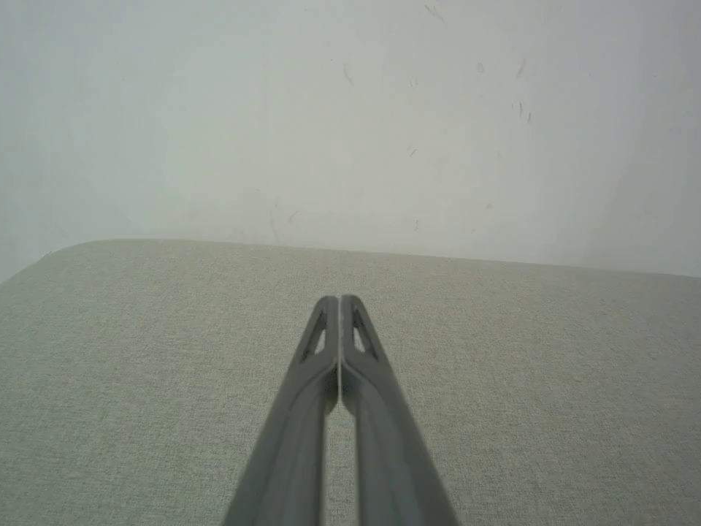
Query: Depth to the point at column 292, row 147, please.
A: 114.3 cm
B: 61.8 cm
C: 390.6 cm
D: 211.3 cm
Result: B
Query: Quick one: depth of the point at column 671, row 115?
A: 29.4 cm
B: 14.8 cm
C: 58.4 cm
Result: C
Query: depth from camera for the point at column 444, row 121
A: 163.8 cm
B: 59.5 cm
C: 83.4 cm
D: 116.9 cm
Result: B
Query: Would the point at column 629, row 191 be farther from the viewpoint than the point at column 239, row 315?
A: No
B: Yes
Result: B
Query: Find the real distance, not the image one, between the point at column 629, row 191 and the point at column 296, row 191.
A: 165.5 cm
B: 61.4 cm
C: 37.4 cm
D: 100.8 cm
Result: B
Query: Quick one: depth of the point at column 296, row 191?
A: 41.9 cm
B: 65.5 cm
Result: B
Query: Tell me the distance between the point at column 292, row 147 and the point at column 671, row 115.
A: 64.5 cm
B: 43.2 cm
Result: A
Query: More than 38 cm between the camera and the point at column 55, row 150?
A: No
B: Yes
Result: B
